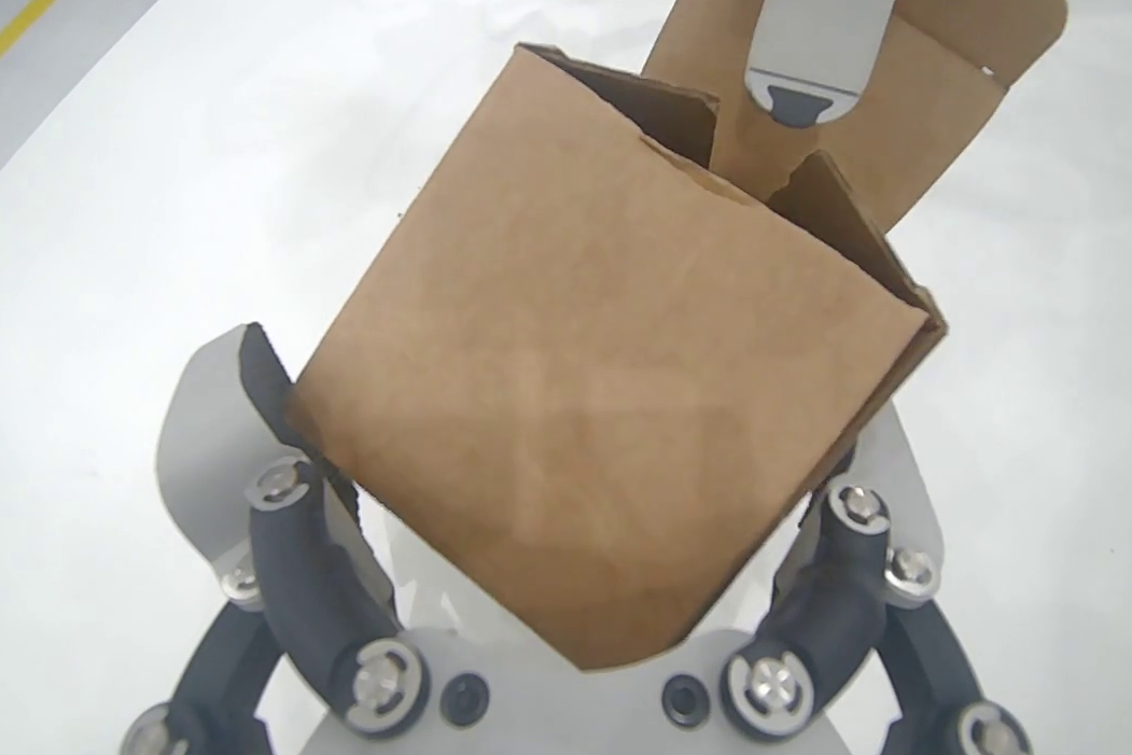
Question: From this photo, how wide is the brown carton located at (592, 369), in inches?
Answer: 3.1

